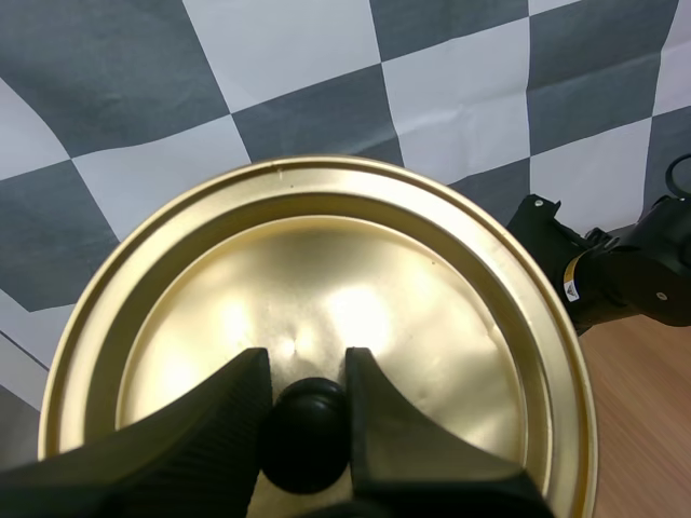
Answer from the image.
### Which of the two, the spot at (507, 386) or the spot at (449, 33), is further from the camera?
The spot at (449, 33)

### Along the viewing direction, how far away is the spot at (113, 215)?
433 mm

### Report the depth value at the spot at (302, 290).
154 mm

